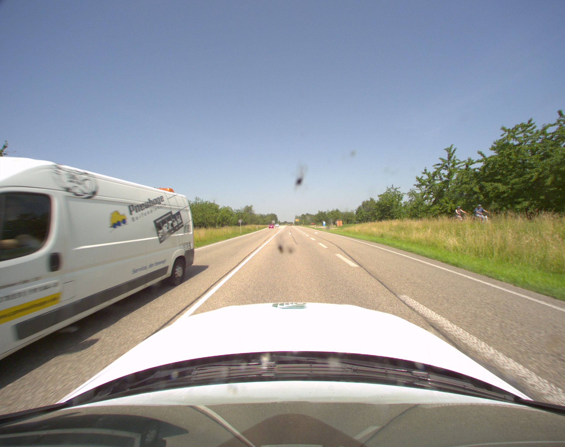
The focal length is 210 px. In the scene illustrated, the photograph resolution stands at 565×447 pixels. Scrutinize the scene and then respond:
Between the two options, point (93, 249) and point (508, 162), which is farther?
point (508, 162)

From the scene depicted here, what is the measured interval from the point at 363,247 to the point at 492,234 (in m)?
5.63

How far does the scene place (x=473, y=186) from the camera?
58.2 ft

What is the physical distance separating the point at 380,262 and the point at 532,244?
4711 mm

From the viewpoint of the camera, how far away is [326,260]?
344 inches

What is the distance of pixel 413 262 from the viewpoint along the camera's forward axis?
7.82 m

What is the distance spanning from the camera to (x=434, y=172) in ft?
77.4

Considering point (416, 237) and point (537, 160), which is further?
point (537, 160)

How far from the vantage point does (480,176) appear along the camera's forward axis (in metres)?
17.3

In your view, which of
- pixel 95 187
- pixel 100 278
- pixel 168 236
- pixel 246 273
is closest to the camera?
pixel 100 278

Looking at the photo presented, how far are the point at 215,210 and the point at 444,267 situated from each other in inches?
2101

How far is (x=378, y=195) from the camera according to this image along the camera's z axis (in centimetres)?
4398

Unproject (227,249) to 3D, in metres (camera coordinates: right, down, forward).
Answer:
(-3.85, 1.74, 13.69)

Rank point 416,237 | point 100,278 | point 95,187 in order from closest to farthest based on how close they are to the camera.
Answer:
point 100,278 → point 95,187 → point 416,237

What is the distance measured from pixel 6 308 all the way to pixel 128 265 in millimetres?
1557

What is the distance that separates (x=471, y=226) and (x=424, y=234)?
2373 mm

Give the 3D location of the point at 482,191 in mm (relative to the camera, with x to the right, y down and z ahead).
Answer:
(17233, -2663, 18631)

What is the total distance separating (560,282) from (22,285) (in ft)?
29.8

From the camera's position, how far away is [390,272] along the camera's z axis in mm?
6387

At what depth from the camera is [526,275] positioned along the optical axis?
523cm

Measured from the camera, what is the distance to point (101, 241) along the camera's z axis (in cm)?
304

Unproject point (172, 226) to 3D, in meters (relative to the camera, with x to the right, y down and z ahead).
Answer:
(-2.84, 0.11, 5.27)
